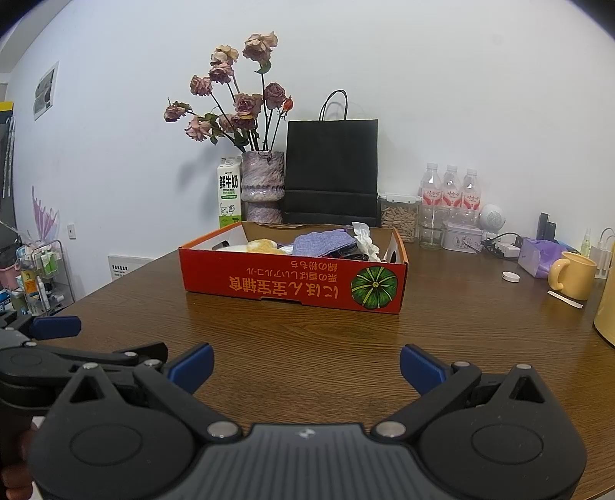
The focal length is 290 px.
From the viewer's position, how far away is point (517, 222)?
0.71m

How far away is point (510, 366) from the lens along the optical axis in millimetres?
245

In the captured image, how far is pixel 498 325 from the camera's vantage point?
0.33 metres

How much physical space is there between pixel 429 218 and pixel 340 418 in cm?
62.8

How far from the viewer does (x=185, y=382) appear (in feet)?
0.32

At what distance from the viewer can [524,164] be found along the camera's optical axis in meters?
0.65

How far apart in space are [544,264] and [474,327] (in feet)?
1.20

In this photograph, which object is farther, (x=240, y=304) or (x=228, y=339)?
(x=240, y=304)

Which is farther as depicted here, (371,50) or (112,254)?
(112,254)

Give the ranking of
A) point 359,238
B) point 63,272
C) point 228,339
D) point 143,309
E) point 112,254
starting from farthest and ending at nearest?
point 63,272, point 112,254, point 359,238, point 143,309, point 228,339

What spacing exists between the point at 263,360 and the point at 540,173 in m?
0.95

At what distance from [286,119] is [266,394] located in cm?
81.5

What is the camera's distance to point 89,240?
47.18 inches

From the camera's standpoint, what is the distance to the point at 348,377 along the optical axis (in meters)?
0.25

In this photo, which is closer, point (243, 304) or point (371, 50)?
point (243, 304)

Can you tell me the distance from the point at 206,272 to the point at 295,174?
1.496 ft

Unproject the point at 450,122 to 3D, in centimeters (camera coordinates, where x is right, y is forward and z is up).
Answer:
(41.8, 67.5, 45.5)

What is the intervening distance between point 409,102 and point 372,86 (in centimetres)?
11.8

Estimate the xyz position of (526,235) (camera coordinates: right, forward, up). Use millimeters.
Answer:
(702, 719, 135)

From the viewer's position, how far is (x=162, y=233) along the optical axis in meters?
1.06

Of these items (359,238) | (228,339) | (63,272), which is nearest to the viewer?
(228,339)

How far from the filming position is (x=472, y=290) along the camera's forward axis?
0.43 meters

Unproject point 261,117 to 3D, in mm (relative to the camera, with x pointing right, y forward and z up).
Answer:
(-141, 762, 482)
